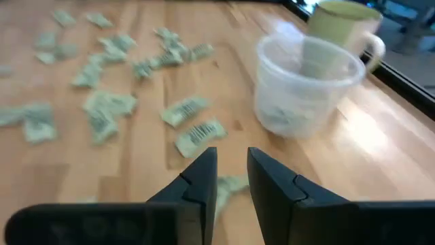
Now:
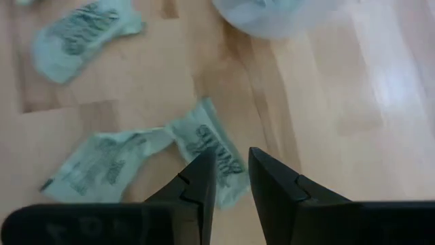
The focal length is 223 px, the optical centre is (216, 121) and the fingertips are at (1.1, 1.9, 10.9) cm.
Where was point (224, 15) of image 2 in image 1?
[267, 128]
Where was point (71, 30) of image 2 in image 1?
[195, 133]
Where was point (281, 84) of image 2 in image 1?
[309, 161]
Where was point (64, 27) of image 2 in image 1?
[192, 131]
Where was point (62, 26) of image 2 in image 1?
[191, 131]
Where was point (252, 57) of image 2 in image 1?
[287, 148]
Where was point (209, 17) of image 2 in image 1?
[259, 130]
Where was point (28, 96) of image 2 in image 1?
[170, 162]
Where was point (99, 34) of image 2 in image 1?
[206, 135]
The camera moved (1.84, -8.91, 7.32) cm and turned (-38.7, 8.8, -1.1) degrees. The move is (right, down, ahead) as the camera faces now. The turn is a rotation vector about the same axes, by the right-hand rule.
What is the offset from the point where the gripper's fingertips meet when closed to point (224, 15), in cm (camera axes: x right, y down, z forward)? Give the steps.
Match in image 1: (267, 128)
Lens distortion: small
Without the rotation = (267, 128) rotated by (38.7, -8.8, 1.1) degrees = (240, -43)
Shift in y = -43 - 15 = -58 px
Pixels from centre = -43 - 121 = -164 px
Depth = (focal length · move down - pixels from centre · move ahead) / shift = (223 · (-8.91) - (-164) · 7.32) / (-58) = (-1986.93 - (-1200.48)) / (-58) = -786.45 / (-58) = 13.6 cm
Right of the camera = (x - centre x) · depth / focal length = (224 - 216) · 13.6 / 223 = 0.5 cm
Down from the camera = (y - centre y) · depth / focal length = (15 - 121) · 13.6 / 223 = -6.5 cm
From the fingertips = (right, down, depth) - fingertips = (0.5, -6.5, 13.6) - (1.1, 1.9, 10.9) = (-0.6, -8.4, 2.7) cm
Between the fingers? no
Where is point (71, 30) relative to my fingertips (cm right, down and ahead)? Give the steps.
Match in image 1: (195, 133)
Lens distortion: small
Without the rotation = (195, 133) rotated by (38.7, -8.8, 1.1) degrees = (150, -43)
Shift in x = 150 - 71 = 79 px
Pixels from centre = 150 - 216 = -66 px
Depth = (focal length · move right - pixels from centre · move ahead) / shift = (223 · 1.84 - (-66) · 7.32) / 79 = (410.32 - (-483.12)) / 79 = 893.44 / 79 = 11.3 cm
Right of the camera ≈ -7.5 cm
Down from the camera ≈ -4.7 cm
From the fingertips = (right, down, depth) - fingertips = (-7.5, -4.7, 11.3) - (1.1, 1.9, 10.9) = (-8.6, -6.6, 0.4) cm
Between the fingers? no
